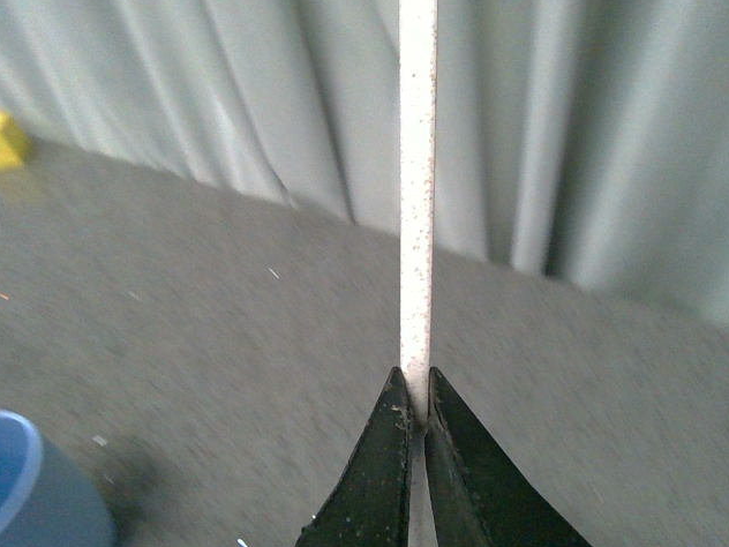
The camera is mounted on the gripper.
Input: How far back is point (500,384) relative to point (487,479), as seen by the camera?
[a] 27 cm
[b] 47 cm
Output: a
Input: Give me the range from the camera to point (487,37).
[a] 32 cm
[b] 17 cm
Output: a
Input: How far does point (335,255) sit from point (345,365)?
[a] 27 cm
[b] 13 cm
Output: b
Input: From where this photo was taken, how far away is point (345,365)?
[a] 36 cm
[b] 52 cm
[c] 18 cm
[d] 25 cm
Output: a
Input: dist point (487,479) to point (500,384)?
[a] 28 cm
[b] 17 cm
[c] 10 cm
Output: a
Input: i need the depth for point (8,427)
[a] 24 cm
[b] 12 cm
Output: a
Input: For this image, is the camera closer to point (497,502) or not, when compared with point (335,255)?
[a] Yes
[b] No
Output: a
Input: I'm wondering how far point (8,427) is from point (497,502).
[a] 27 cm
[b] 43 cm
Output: a
